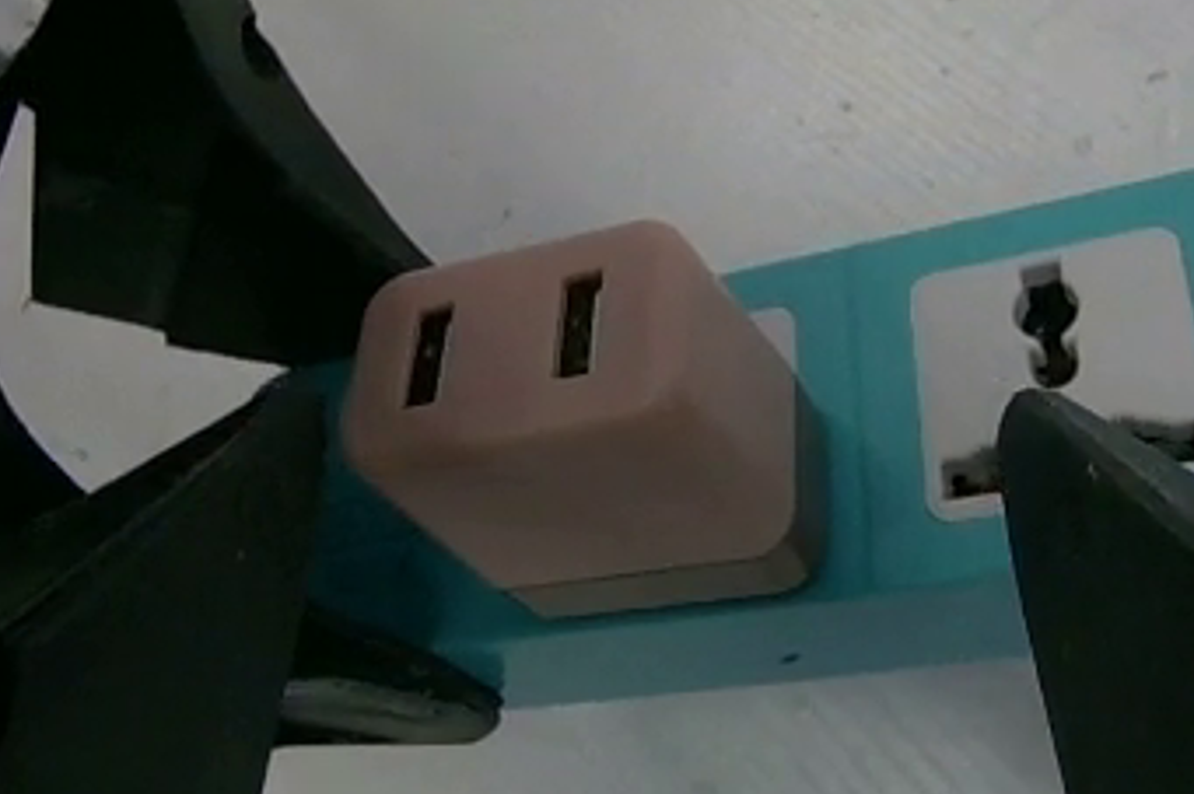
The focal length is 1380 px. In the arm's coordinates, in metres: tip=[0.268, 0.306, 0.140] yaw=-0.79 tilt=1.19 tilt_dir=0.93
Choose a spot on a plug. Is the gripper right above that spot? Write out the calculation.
Plug: at (568, 403)
Spot straight below the gripper: (659, 425)
Error right in the image ≈ -0.002 m
Error up in the image ≈ -0.001 m
Image right, in the arm's axes = (cos(yaw), sin(yaw)) = (cos(-0.79), sin(-0.79)) = (0.704, -0.710)
Image up, in the arm's axes = (-sin(yaw), cos(yaw)) = (0.710, 0.704)
Move = error right × image right + error up × image up = -0.002 × (0.704, -0.710) + (-0.001) × (0.710, 0.704) = (-0.002, 0.001) m
Goal = tip + move = (0.268, 0.306) + (-0.002, 0.001) = (0.266, 0.307) m
Length of the move = √((-0.002)² + 0.001²) = 0.002 m
Lined up (within 0.02 m)? 0.002 < 0.02, so yes
